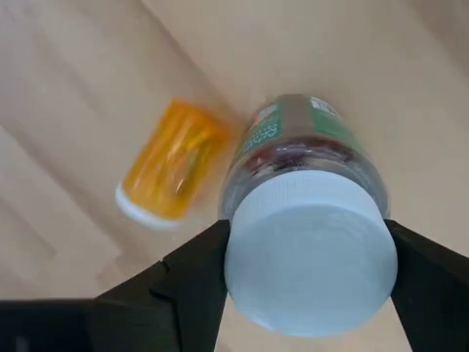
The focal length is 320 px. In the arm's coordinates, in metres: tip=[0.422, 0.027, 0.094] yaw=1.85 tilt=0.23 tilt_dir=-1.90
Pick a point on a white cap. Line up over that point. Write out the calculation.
White cap: at (311, 257)
Going straight down, the gripper lands at: (309, 232)
Error right in the image ≈ 0.002 m
Error up in the image ≈ 0.004 m
Image right, in the arm's axes = (cos(yaw), sin(yaw)) = (cos(1.85), sin(1.85)) = (-0.276, 0.961)
Image up, in the arm's axes = (-sin(yaw), cos(yaw)) = (-0.961, -0.276)
Move = error right * image right + error up * image up = 0.002 * (-0.276, 0.961) + 0.004 * (-0.961, -0.276) = (-0.004, 0.001) m
Target = tip + move = (0.422, 0.027) + (-0.004, 0.001) = (0.418, 0.028) m
Distance to move = sqrt((-0.004)^2 + 0.001^2) = 0.004 m
Lined up before moving (within 0.02 m)? 0.004 < 0.02, so yes
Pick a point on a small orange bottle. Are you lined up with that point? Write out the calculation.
Small orange bottle: at (158, 187)
Going straight down, the gripper lands at: (309, 232)
Error right in the image ≈ -0.091 m
Error up in the image ≈ -0.003 m
Image right, in the arm's axes = (cos(yaw), sin(yaw)) = (cos(1.85), sin(1.85)) = (-0.276, 0.961)
Image up, in the arm's axes = (-sin(yaw), cos(yaw)) = (-0.961, -0.276)
Move = error right * image right + error up * image up = -0.091 * (-0.276, 0.961) + (-0.003) * (-0.961, -0.276) = (0.028, -0.087) m
Target = tip + move = (0.422, 0.027) + (0.028, -0.087) = (0.450, -0.060) m
Distance to move = sqrt(0.028^2 + (-0.087)^2) = 0.091 m
Lined up (within 0.02 m)? 0.091 >= 0.02, so no
